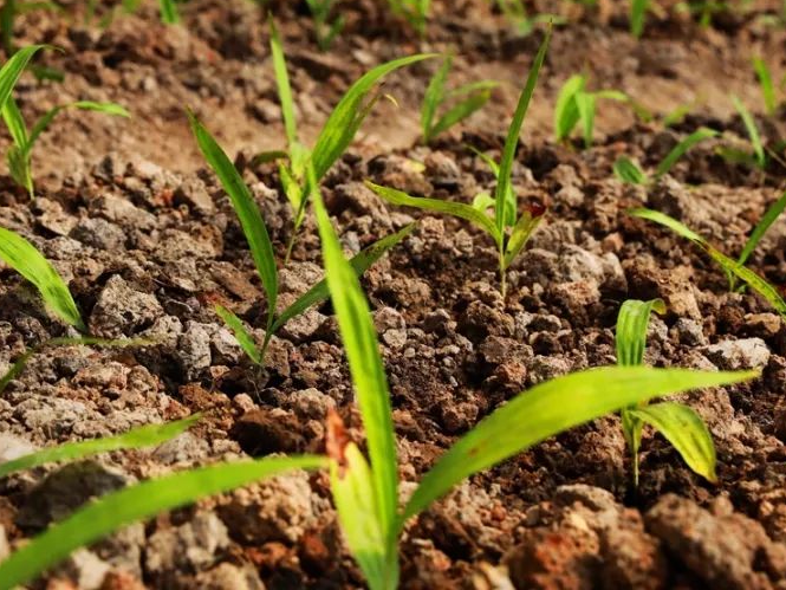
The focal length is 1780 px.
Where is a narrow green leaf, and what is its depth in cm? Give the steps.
Location: (363, 368)
Endpoints: (312, 179), (398, 535)
Span in the image = √((398 − 312)² + (535 − 179)²) = 366 px
Actual span ≈ 10.4 cm
Depth = focal length × actual span / span in the image = 1780 × 10.4 / 366 = 50.6 cm
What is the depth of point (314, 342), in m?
0.659
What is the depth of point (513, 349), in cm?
66.3
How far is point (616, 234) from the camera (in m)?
0.787
